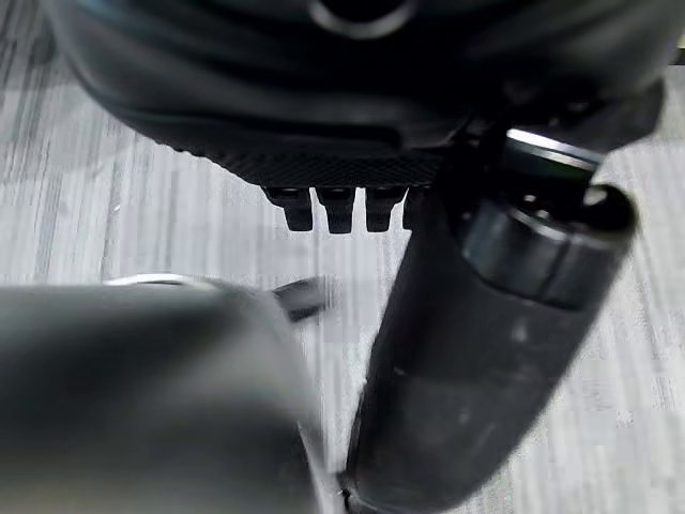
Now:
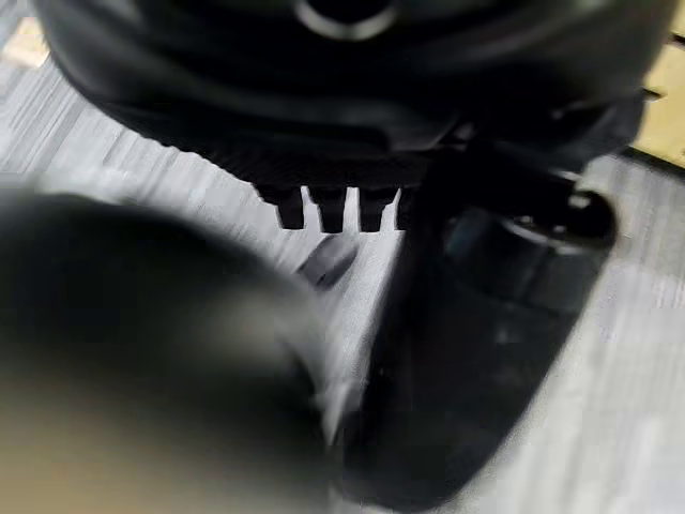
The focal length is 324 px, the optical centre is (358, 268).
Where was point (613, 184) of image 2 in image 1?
hidden
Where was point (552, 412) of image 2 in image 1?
[622, 302]
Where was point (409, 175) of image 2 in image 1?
on the gripper
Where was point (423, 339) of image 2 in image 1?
on the gripper
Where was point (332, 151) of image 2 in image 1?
on the gripper
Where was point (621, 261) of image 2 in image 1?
[615, 158]
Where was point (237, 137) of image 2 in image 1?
on the gripper
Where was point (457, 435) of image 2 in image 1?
on the gripper
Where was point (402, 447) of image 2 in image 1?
on the gripper
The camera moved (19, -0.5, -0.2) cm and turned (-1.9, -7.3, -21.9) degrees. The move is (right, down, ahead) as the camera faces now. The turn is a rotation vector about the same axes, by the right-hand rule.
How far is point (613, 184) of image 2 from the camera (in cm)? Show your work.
Same point in image 1: hidden, so can't triangulate
Depth by eye ≈ 65.2 cm
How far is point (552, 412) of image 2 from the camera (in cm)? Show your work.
Same point in image 1: (622, 302)
Lens distortion: small
Without the rotation = (622, 302) rotated by (1.9, 7.3, 21.9) degrees = (660, 410)
Parallax in x = 660 − 552 = 108 px
Pixels from centre = 660 − 358 = 302 px
Depth = (focal length × move right − pixels from centre × move ahead) ÷ parallax = (324 × 19 − 302 × (-0.2)) ÷ 108 = (6156 − (-60.4)) ÷ 108 = 6216.4 ÷ 108 = 57.6 cm
